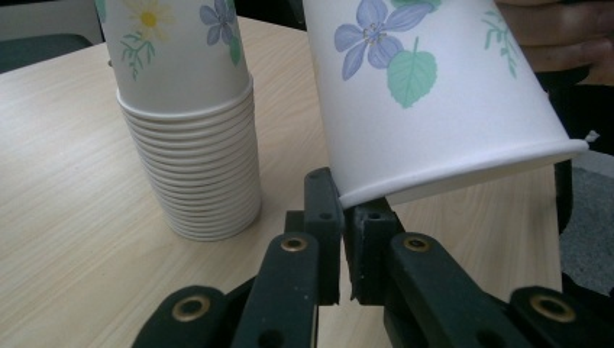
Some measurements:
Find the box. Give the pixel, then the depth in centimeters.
not in view
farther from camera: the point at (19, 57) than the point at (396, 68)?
yes
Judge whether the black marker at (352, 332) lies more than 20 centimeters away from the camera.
no black marker in view
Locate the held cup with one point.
(427, 93)
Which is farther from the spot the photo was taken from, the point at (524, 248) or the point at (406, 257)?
the point at (524, 248)
